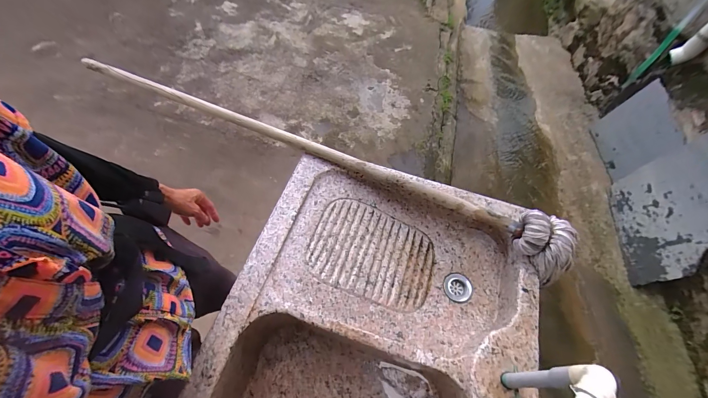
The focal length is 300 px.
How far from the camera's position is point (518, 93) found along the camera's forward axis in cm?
194.2

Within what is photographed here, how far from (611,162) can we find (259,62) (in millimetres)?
2073

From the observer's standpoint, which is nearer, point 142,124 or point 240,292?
point 240,292

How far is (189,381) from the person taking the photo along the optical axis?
465 millimetres

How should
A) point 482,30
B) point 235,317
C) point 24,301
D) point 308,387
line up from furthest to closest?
point 482,30 → point 308,387 → point 235,317 → point 24,301

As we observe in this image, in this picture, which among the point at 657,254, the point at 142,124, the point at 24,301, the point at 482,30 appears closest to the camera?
the point at 24,301

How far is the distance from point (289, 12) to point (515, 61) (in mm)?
1575

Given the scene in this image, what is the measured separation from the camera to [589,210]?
157.0 cm

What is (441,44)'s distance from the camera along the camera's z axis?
79.39 inches

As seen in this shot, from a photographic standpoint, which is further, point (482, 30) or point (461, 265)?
point (482, 30)

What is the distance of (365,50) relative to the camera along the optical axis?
1.796 metres

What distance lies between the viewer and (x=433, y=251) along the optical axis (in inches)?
26.69

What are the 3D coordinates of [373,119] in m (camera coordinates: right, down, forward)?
(0.108, -0.449, 1.683)

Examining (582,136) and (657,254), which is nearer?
(657,254)

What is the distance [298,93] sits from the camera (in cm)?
175.3

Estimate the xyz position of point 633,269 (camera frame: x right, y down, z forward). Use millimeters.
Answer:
(1301, 331, 1389)

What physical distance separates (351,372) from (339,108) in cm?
136.9

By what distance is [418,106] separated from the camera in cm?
173.8

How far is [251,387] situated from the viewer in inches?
25.14

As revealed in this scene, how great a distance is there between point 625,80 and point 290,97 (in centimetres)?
193.3

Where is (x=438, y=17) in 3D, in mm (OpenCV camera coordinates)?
(651, -1407, 2305)

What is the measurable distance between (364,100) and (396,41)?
443mm

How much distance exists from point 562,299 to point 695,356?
18.36 inches
